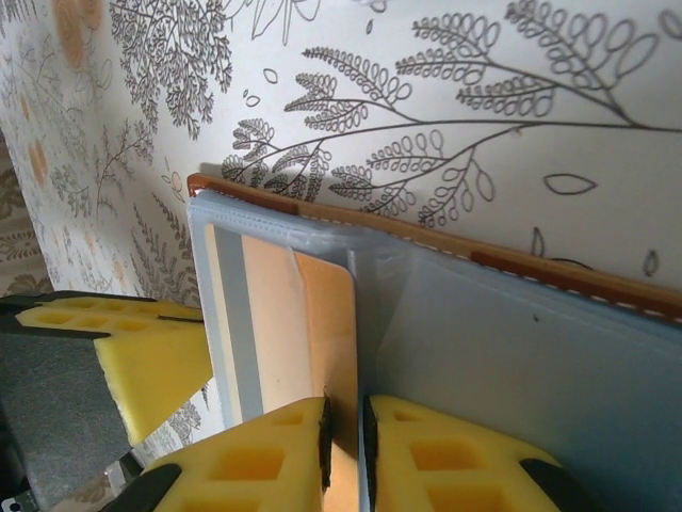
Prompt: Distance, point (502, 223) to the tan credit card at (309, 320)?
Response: 0.047 m

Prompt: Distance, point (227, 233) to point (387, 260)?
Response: 0.048 m

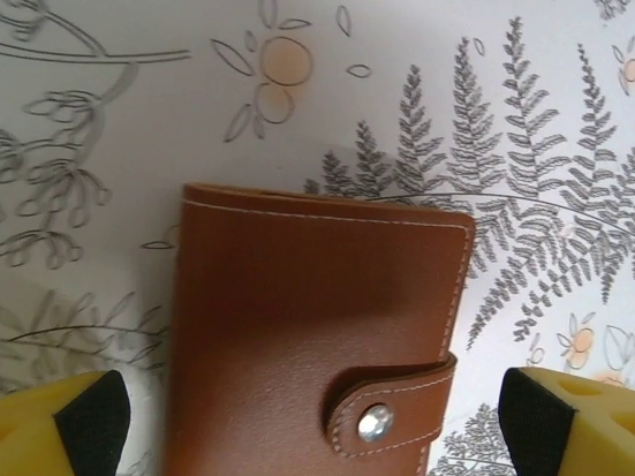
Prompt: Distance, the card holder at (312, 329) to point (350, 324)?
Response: 0.009 m

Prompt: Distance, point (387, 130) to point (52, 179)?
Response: 0.080 m

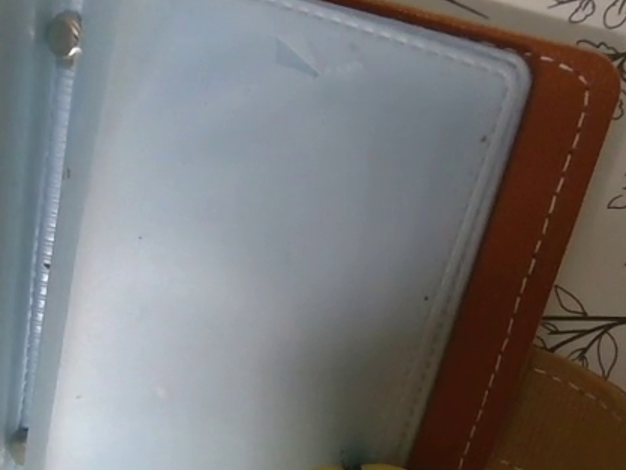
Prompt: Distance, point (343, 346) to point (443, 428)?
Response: 0.020 m

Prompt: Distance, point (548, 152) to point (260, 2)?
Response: 0.043 m

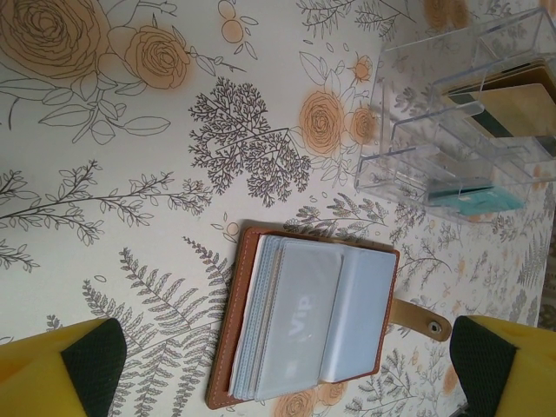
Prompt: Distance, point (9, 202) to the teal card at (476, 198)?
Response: 0.322 m

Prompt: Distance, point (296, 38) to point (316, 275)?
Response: 0.143 m

